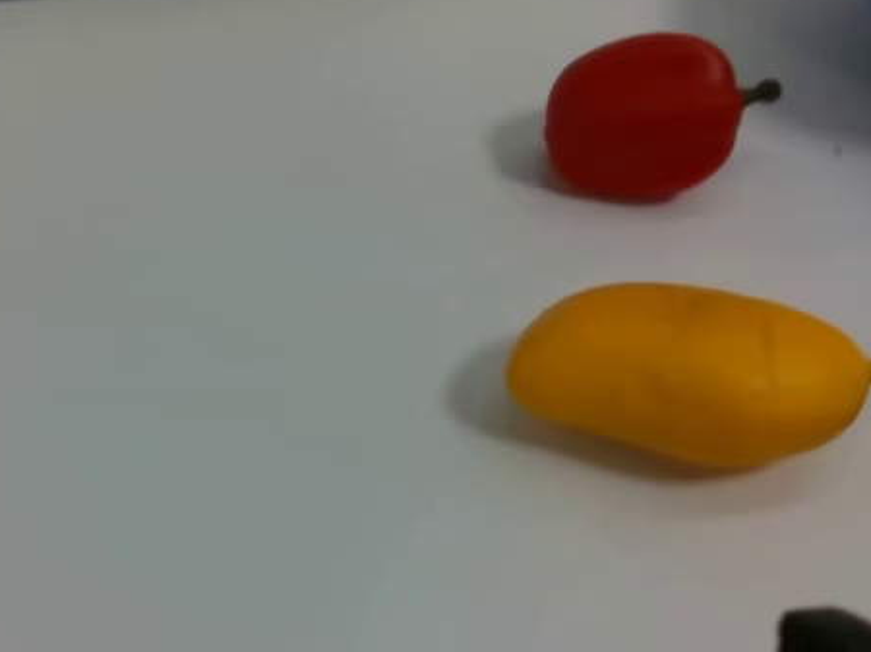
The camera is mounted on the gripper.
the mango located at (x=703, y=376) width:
6.2 cm
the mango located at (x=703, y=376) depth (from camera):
39.3 cm
